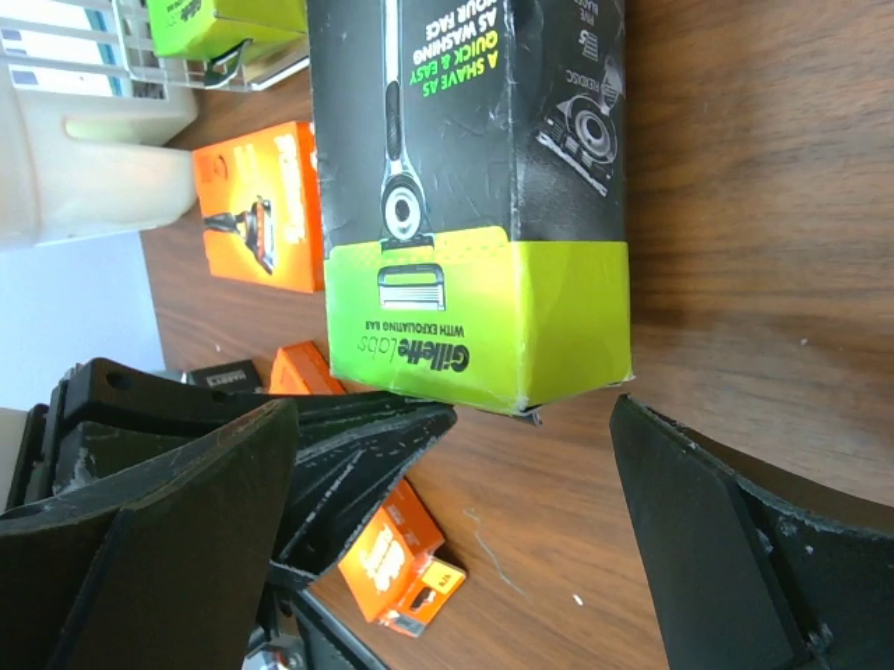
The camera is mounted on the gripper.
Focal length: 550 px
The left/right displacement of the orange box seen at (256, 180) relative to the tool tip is 13.2cm left.
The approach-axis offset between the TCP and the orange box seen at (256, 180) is 23.1cm.
